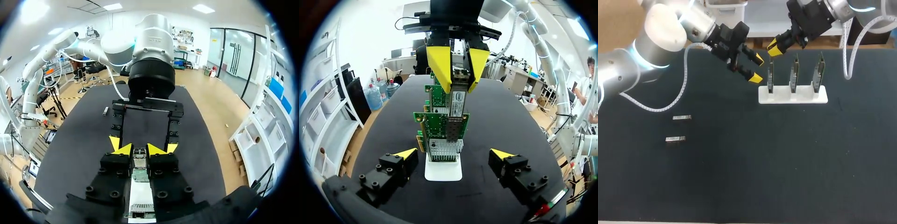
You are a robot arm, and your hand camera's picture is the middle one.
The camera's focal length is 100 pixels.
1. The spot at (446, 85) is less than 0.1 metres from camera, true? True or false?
true
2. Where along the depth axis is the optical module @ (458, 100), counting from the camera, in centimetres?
8.9
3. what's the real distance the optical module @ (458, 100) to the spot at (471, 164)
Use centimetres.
18.1
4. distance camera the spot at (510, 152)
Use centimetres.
23.2
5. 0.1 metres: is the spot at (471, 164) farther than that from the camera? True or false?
true
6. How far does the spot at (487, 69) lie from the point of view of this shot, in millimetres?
2485
